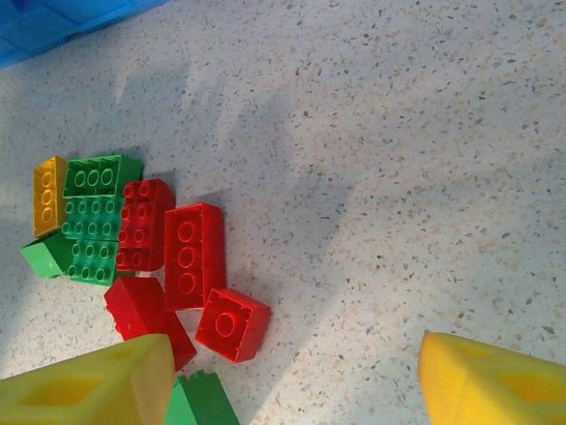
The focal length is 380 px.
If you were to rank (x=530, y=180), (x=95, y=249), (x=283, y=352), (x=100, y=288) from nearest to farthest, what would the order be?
(x=530, y=180), (x=283, y=352), (x=95, y=249), (x=100, y=288)

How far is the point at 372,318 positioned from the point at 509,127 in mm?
117

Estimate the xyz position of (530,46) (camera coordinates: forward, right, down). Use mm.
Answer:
(184, 123, -82)

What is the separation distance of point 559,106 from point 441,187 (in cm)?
6.4

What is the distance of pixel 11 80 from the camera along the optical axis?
430 millimetres

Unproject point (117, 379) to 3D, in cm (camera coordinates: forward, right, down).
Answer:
(6.8, -3.0, 3.0)

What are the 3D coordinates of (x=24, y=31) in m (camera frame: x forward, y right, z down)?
(0.342, -0.233, -0.163)

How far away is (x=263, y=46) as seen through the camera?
0.265 m

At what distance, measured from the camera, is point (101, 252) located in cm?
27.0

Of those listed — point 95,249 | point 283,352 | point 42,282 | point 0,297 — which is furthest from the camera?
point 0,297

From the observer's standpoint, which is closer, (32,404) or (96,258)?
(32,404)

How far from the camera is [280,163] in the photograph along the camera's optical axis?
0.240m

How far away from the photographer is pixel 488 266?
17.5cm

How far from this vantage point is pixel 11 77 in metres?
0.431

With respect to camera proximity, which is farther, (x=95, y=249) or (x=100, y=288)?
(x=100, y=288)

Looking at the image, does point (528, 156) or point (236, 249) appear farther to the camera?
point (236, 249)

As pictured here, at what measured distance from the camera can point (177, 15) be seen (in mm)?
314

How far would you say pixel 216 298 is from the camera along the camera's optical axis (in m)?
0.216

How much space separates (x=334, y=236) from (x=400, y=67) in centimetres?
10.4

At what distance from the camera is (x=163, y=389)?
0.089 meters

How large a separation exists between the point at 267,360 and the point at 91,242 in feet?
0.525

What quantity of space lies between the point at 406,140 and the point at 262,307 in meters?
0.121

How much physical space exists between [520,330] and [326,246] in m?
0.101
